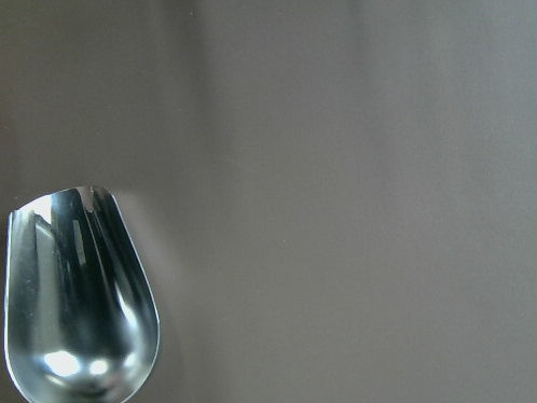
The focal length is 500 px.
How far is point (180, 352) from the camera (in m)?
0.352
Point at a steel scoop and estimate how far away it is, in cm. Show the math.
Location: (78, 324)
Endpoints: (4, 346), (159, 346)
Size in the image = 159 - 4 = 155 px
Physical size ≈ 9.6 cm
Distance from the camera = focal length * physical size / size in the image = 500 * 9.6 / 155 = 31.0 cm
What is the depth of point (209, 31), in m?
0.337
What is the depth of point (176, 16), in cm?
33.5
